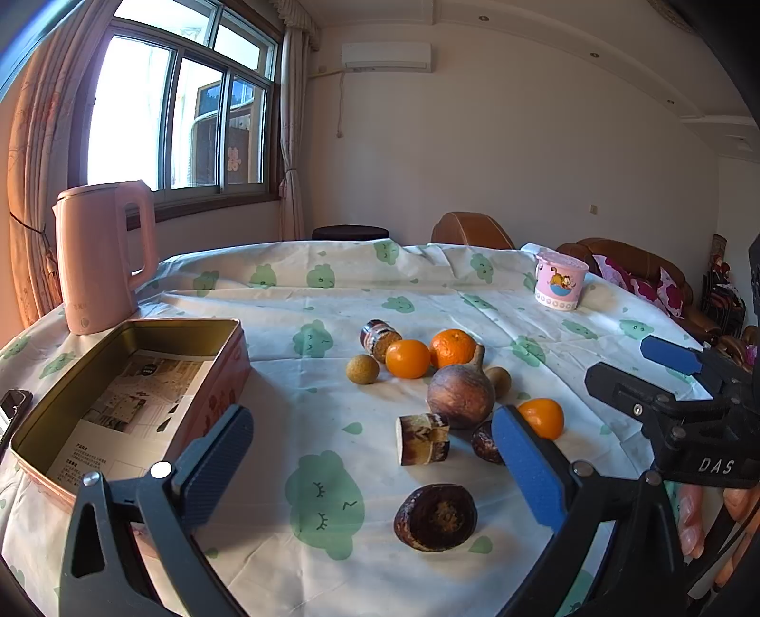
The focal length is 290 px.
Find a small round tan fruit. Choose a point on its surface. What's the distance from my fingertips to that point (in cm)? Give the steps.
Where the fingertips would meet: at (371, 400), depth ≈ 13.1 cm
Small round tan fruit: at (362, 369), depth ≈ 23.6 cm
Forward = object depth - fingertip depth = 23.6 - 13.1 = 10.5 cm
Right of the fingertips ≈ -0.7 cm
Down from the fingertips ≈ 0.2 cm
Distance = √(forward² + right² + down²) = √(10.5² + (-0.7)² + 0.2²) = 10.5 cm
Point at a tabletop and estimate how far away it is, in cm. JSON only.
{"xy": [428, 285], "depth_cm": 46.7}
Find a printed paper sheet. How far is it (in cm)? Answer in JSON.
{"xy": [138, 408], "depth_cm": 17.9}
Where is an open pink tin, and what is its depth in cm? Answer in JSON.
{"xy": [223, 370], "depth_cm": 18.9}
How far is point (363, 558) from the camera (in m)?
0.109
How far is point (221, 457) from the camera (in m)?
0.076
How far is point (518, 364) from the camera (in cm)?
26.8
